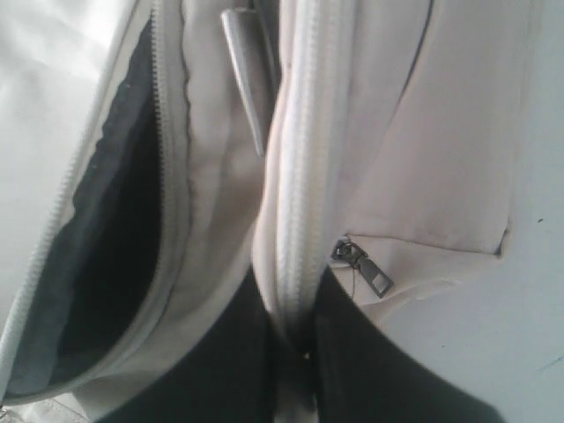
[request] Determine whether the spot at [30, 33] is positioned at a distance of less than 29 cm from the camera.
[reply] yes
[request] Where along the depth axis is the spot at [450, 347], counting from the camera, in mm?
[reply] 209
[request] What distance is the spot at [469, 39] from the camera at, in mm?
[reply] 205
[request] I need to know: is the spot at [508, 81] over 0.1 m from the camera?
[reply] yes
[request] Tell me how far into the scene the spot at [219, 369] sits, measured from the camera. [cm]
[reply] 7.1
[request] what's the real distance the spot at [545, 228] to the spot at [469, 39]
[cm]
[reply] 9.5
